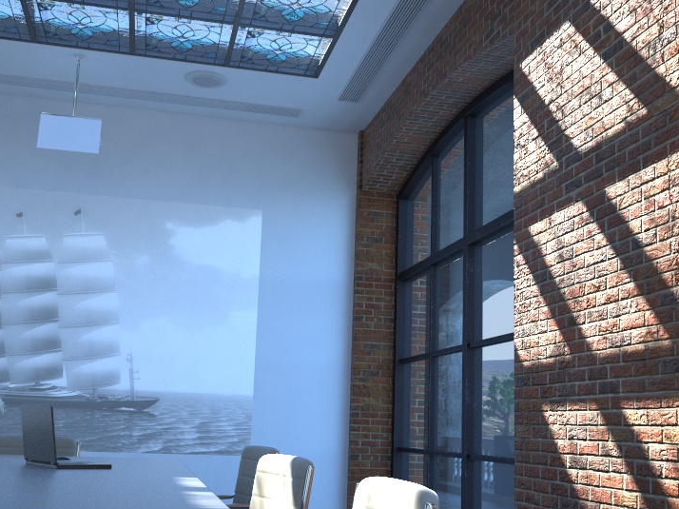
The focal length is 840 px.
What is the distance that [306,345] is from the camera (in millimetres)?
8110

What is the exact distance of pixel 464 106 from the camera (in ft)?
22.3

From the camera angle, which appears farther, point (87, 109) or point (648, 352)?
point (87, 109)

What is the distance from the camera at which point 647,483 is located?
10.9 ft

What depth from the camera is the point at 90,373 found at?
7.60m

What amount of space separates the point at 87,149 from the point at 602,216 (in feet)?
14.2

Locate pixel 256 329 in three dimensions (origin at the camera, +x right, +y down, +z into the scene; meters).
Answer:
(-0.80, 0.72, 8.02)

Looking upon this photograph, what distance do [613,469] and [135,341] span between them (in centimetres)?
519

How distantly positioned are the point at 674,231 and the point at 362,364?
5054 millimetres

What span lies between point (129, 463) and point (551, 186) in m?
2.63

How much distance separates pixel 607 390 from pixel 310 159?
527 centimetres

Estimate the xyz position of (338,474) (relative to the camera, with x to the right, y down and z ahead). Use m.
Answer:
(-0.01, 2.09, 7.94)

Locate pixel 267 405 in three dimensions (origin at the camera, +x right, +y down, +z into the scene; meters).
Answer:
(-0.68, 1.43, 7.91)

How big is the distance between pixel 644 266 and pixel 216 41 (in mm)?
4308

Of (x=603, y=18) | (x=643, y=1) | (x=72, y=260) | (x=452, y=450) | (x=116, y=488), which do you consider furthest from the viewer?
(x=72, y=260)

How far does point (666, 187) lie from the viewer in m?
3.37

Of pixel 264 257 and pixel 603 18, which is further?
pixel 264 257

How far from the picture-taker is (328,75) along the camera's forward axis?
23.8 feet

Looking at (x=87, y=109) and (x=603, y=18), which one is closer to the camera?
(x=603, y=18)

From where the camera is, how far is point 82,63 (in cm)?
717

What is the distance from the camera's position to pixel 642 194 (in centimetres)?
353

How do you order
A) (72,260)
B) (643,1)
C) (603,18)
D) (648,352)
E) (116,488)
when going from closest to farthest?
(116,488), (648,352), (643,1), (603,18), (72,260)

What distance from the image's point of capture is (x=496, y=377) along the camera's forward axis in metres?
5.97
